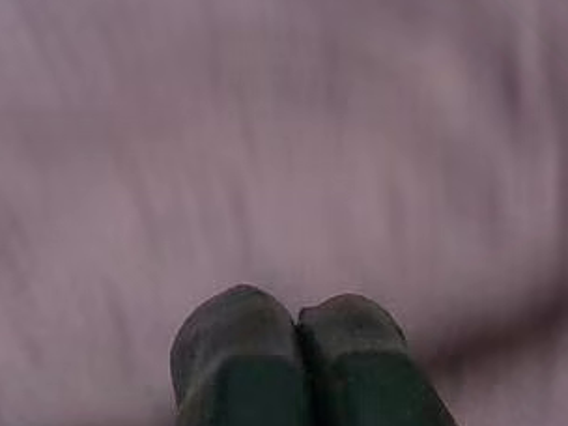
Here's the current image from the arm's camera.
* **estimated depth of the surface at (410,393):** 0.070 meters
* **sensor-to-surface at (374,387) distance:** 0.070 meters
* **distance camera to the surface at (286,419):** 0.066 meters
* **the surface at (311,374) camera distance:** 0.078 meters
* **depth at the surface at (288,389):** 0.070 meters
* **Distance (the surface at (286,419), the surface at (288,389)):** 0.004 meters
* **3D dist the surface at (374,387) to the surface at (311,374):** 0.010 meters
